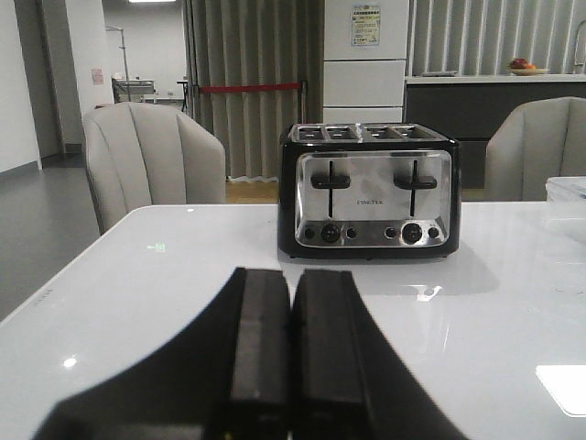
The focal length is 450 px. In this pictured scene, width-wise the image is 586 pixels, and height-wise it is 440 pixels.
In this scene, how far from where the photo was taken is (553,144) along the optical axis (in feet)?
5.338

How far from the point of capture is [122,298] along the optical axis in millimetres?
563

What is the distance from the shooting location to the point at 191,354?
7.5cm

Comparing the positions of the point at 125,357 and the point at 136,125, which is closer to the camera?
the point at 125,357

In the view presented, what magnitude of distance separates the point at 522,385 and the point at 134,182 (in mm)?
1343

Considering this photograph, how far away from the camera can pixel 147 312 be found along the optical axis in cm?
53.0

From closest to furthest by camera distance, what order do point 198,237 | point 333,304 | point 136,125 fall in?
point 333,304 < point 198,237 < point 136,125

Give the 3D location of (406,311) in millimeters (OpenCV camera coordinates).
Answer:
(130, 129, 523)

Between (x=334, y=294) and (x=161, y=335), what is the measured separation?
1.408 ft

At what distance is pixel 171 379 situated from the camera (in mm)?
68

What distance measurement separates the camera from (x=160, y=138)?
156.6cm

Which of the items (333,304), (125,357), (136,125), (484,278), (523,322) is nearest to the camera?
(333,304)

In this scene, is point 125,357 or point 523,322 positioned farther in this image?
point 523,322

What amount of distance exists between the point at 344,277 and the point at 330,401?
4.2 cm

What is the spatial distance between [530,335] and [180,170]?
4.399 feet

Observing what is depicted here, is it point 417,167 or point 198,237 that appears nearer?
point 417,167

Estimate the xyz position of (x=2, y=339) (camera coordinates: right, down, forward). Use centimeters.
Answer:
(-30.9, 14.8, 47.9)

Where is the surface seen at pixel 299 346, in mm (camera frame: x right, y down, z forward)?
(1, 27, 83)

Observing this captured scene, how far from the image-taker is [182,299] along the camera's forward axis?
558mm

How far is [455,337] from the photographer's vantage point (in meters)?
0.470

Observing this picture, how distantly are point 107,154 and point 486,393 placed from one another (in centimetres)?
131.0

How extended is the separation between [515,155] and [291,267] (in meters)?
1.302

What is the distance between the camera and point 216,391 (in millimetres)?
66
